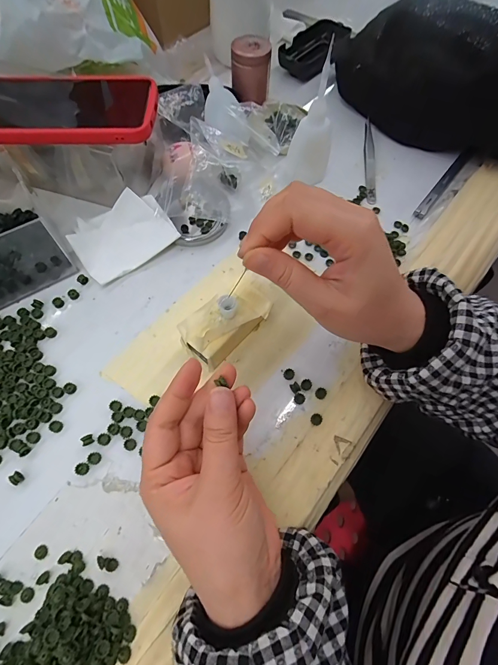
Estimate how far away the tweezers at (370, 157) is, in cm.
38.1
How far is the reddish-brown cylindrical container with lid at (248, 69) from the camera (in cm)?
38.9
